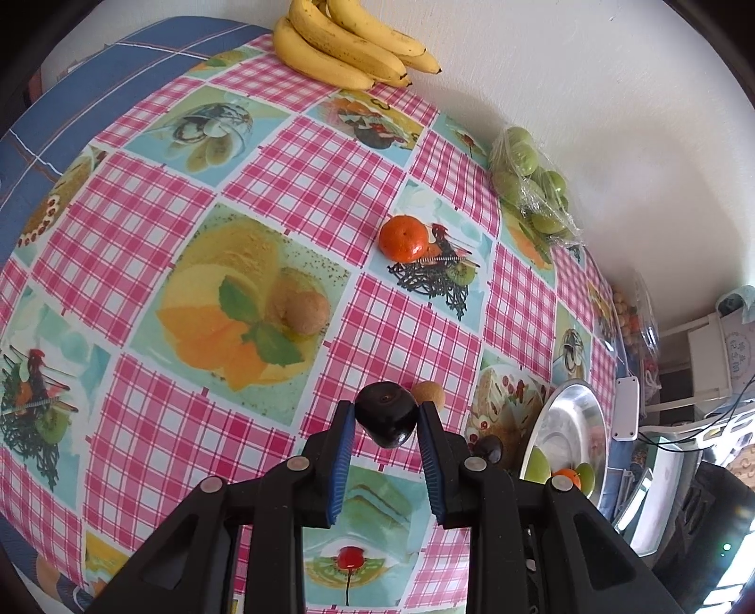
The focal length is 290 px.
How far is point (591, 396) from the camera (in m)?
0.29
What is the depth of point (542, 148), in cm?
34.0
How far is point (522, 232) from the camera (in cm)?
33.3
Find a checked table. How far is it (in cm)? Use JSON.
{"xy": [302, 174], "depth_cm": 20.6}
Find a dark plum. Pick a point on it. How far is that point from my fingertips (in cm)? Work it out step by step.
Where the fingertips would meet: pixel (382, 408), depth: about 13.1 cm
Dark plum: pixel (387, 421), depth: about 11.7 cm
Ahead = object depth - fingertip depth = 11.7 - 13.1 = -1.4 cm
Right of the fingertips: about 0.2 cm
Down from the fingertips: about 0.2 cm
Straight-line distance = sqrt(ahead^2 + right^2 + down^2) = sqrt((-1.4)^2 + 0.2^2 + 0.2^2) = 1.4 cm
